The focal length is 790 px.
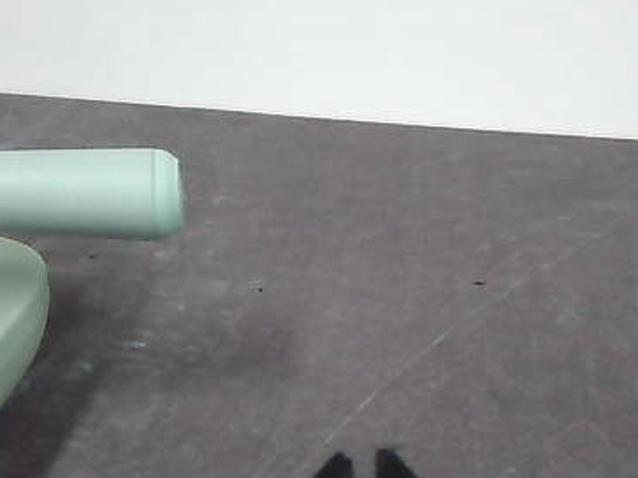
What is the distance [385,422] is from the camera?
34.5 cm

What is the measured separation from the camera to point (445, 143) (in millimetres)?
692

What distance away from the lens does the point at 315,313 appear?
42.5 centimetres

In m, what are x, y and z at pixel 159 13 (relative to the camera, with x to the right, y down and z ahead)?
(-0.139, -0.196, 0.715)

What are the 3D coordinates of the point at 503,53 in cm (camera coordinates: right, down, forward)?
(16.1, -16.1, 69.5)

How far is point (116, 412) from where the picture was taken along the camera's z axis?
345 mm

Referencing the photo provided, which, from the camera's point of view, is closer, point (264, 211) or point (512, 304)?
point (512, 304)

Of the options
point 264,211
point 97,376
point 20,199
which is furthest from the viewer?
point 264,211

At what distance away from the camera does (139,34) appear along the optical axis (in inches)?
28.54

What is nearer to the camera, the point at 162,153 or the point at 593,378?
the point at 162,153

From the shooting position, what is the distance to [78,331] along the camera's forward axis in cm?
40.1

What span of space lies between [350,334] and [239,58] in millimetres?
389

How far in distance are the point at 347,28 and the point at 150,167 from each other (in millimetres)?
463

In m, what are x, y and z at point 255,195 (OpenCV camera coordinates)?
(-0.045, -0.030, 0.566)

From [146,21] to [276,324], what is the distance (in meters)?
0.406

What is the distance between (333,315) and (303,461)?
0.379 feet

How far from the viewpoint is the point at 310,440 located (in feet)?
1.090

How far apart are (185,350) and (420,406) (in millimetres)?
118

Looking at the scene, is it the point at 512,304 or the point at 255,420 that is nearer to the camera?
the point at 255,420

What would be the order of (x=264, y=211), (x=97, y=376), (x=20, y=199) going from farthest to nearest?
(x=264, y=211), (x=97, y=376), (x=20, y=199)

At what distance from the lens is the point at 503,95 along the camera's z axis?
0.709 metres

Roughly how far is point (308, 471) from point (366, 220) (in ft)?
0.818

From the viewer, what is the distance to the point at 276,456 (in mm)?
324
